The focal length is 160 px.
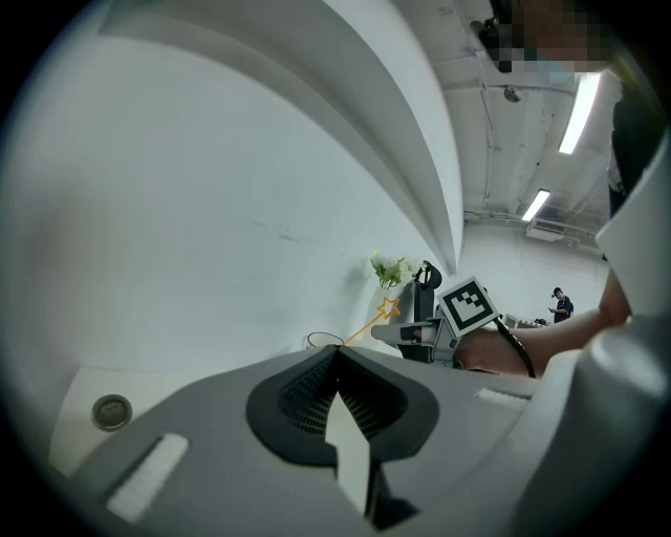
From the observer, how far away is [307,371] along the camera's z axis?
0.244 feet

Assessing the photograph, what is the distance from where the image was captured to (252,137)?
218 millimetres

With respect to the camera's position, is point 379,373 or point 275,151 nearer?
point 379,373

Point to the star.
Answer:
(388, 309)

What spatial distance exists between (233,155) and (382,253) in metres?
0.560

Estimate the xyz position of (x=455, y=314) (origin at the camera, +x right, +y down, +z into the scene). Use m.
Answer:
(0.158, 0.061, 0.174)

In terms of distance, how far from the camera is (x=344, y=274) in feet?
1.532

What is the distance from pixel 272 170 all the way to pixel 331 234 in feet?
0.677

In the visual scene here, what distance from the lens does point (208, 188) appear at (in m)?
0.194

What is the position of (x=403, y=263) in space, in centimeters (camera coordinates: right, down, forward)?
(18.7, -1.1, 41.4)

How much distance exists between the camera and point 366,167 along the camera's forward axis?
0.458m

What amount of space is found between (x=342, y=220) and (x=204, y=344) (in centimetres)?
42.0

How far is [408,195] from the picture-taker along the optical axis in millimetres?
738

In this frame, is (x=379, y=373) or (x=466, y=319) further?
(x=466, y=319)

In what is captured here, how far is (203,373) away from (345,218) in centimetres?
49.0

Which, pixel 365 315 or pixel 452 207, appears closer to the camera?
pixel 365 315

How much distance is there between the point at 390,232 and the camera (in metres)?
0.644

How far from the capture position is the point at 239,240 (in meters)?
0.249
